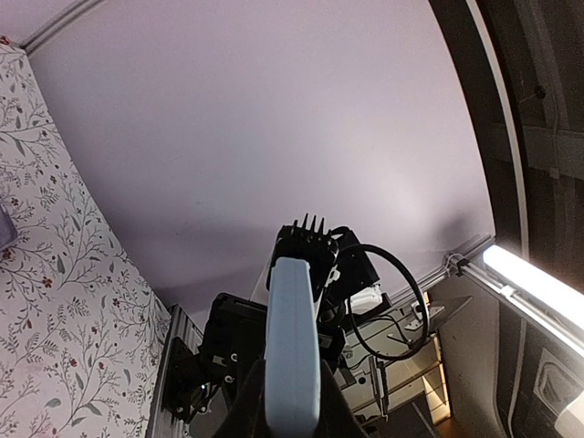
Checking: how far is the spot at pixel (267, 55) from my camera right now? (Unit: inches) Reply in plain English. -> In this image, the depth of the spot at pixel (267, 55) is roughly 23.5 in.
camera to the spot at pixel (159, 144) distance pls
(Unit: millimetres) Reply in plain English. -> The spot at pixel (159, 144) sits 602 mm from the camera.
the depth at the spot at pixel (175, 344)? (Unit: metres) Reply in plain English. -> In camera coordinates, the spot at pixel (175, 344) has a depth of 0.594 m.
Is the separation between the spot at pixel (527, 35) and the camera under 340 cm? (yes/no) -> yes
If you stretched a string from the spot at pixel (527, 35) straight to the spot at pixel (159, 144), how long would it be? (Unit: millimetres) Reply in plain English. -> From the spot at pixel (527, 35) to the spot at pixel (159, 144) it is 2399 mm.
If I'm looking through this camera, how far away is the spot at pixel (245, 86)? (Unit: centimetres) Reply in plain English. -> The spot at pixel (245, 86) lies at roughly 60.7 cm from the camera.
